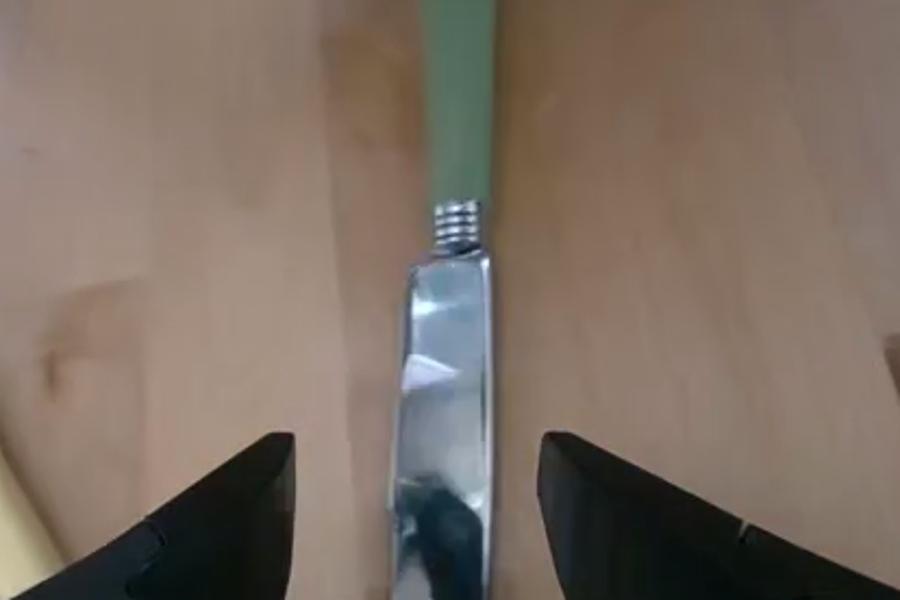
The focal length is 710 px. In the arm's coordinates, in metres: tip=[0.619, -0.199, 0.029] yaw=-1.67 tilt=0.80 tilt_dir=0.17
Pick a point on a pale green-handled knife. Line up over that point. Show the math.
Pale green-handled knife: pixel (444, 435)
Spot straight below the gripper: (431, 488)
Offset right in the image: about 0.002 m
Offset up in the image: about 0.008 m
Image right, in the arm's axes = (cos(yaw), sin(yaw)) = (cos(-1.67), sin(-1.67)) = (-0.099, -0.995)
Image up, in the arm's axes = (-sin(yaw), cos(yaw)) = (0.995, -0.099)
Move = offset right * image right + offset up * image up = 0.002 * (-0.099, -0.995) + 0.008 * (0.995, -0.099) = (0.008, -0.003) m
Goal = tip + move = (0.619, -0.199) + (0.008, -0.003) = (0.627, -0.202) m
Distance to move = sqrt(0.008^2 + (-0.003)^2) = 0.009 m
Already lined up (within 0.02 m)? 0.009 < 0.02, so yes
